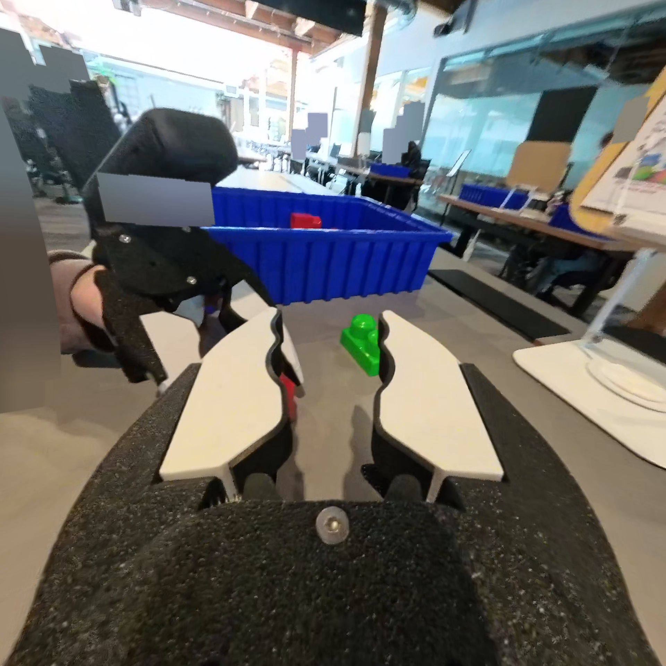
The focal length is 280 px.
1. Work out how far the point at (656, 237) is from the camera's viewpoint. Roughly is fine. Write numbers in words.
twenty-eight centimetres
2. Work out how far the point at (557, 385) is from the camera's viewpoint. Roughly is fine. Write numbers in words.
thirty-one centimetres
3. Work out how far the point at (43, 12) is from the camera's viewpoint. Roughly is fine. Write numbers in words.
four hundred six centimetres
